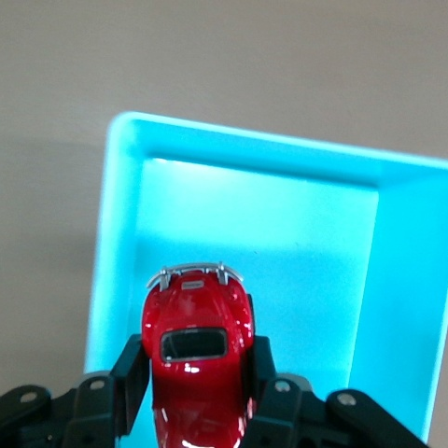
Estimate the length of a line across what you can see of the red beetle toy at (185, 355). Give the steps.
Real span ≈ 3.8 cm
Edges: (147, 355), (247, 355)
Apparent span = 247 - 147 = 100 px
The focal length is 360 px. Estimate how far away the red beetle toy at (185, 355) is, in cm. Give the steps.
Depth = focal length × real span / apparent span = 360 × 3.8 / 100 = 13.7 cm
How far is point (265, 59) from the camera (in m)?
0.320
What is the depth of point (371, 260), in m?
0.334
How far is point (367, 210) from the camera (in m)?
0.339
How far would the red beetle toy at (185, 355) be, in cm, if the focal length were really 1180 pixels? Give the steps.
Depth = focal length × real span / apparent span = 1180 × 3.8 / 100 = 44.8 cm
